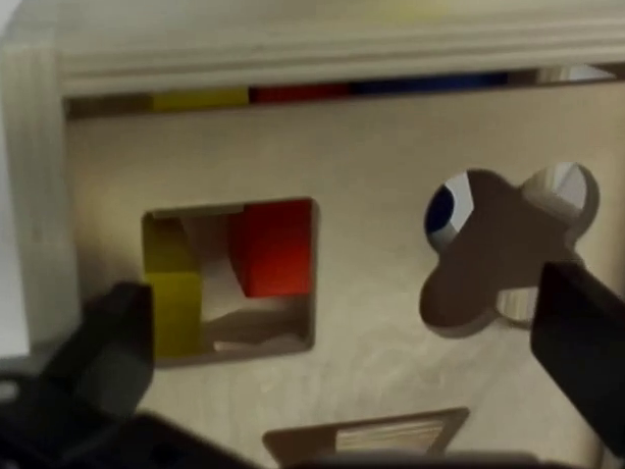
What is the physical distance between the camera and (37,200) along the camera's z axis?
4.93 inches

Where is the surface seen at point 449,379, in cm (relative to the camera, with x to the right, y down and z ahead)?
(3.0, 3.2, 17.6)

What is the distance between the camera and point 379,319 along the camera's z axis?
0.541 ft

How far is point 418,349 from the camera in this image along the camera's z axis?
17.0 cm

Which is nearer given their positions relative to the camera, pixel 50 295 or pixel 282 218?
pixel 50 295

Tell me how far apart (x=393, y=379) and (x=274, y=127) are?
0.212 ft

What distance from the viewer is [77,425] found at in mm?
99

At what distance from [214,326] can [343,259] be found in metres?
0.036

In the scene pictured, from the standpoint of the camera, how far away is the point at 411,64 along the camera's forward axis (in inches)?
5.46

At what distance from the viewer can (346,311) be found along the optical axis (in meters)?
0.162

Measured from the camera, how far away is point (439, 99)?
0.492ft

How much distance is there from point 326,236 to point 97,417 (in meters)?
0.069

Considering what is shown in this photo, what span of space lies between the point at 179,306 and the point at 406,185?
0.054 metres

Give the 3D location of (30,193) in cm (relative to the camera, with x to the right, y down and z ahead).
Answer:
(-4.9, -0.7, 12.5)

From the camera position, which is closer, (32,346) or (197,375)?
(32,346)

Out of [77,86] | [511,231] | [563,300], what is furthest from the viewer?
[511,231]

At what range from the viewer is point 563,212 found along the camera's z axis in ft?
0.583

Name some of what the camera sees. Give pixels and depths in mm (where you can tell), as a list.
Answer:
- yellow block (176, 299): 159 mm
- red block (278, 248): 167 mm
- narrow slit (327, 91)
- walls (29, 194): 125 mm
